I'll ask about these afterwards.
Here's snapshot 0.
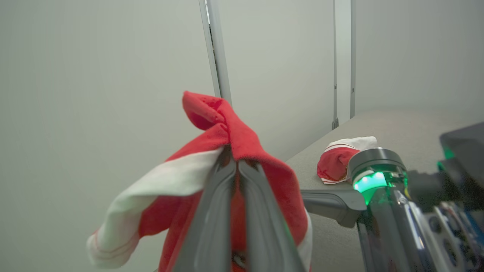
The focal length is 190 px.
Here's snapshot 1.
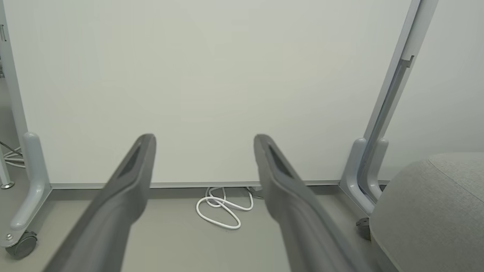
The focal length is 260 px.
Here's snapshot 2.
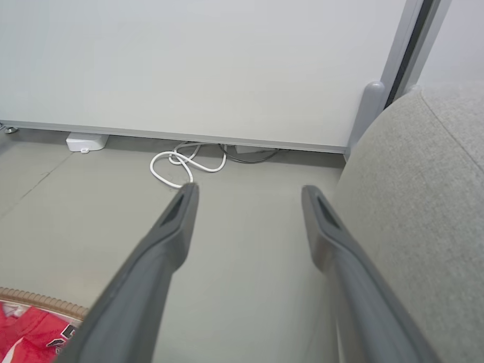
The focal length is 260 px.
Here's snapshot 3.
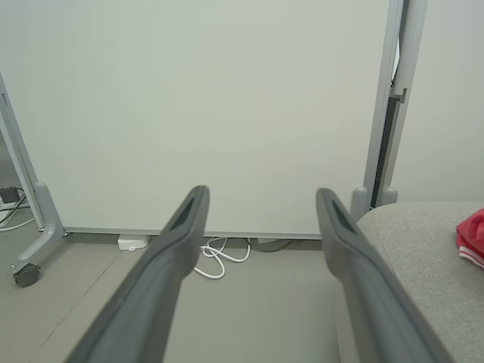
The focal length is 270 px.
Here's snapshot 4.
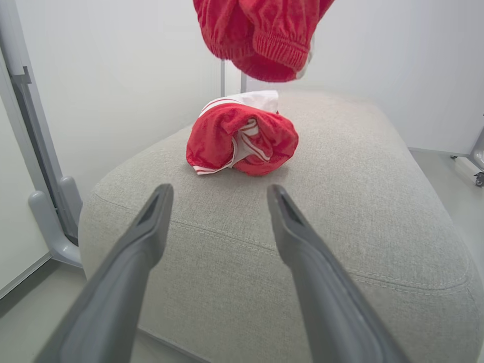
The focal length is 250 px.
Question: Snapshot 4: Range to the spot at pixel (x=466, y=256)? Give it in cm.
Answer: 27.2 centimetres.

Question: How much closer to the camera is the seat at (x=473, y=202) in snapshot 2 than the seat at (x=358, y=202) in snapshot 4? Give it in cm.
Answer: 17.2 centimetres.

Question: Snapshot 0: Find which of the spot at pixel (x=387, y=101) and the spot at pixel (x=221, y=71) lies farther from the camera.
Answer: The spot at pixel (x=387, y=101).

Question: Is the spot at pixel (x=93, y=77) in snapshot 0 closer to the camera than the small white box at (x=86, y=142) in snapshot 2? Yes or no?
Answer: Yes.

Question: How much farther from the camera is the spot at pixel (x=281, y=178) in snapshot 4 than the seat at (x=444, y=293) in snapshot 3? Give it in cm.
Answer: 9.1 centimetres.

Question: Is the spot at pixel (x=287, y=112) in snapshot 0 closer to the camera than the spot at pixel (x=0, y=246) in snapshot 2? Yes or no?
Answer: No.

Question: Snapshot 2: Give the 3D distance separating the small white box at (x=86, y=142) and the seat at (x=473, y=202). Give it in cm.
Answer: 80.7 centimetres.

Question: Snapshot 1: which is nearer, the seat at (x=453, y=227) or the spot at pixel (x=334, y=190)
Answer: The seat at (x=453, y=227).

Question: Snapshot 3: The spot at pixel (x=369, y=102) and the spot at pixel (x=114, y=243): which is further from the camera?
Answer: The spot at pixel (x=114, y=243).

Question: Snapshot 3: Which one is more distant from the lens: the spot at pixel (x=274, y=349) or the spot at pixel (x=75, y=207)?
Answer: The spot at pixel (x=75, y=207).

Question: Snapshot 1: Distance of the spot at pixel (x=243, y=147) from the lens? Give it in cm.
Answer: 77.3 centimetres.

